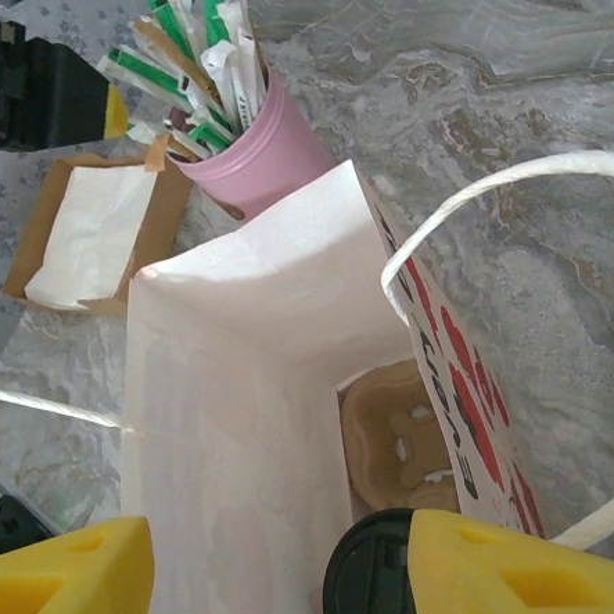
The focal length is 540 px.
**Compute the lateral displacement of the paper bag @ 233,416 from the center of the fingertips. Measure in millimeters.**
left: 22 millimeters

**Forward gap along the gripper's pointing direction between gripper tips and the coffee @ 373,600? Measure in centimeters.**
approx. 11.4 centimeters

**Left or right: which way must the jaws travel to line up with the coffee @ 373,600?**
right

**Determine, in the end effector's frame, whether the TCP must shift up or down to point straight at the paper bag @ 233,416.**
down

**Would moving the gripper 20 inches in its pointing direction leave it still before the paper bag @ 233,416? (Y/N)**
N

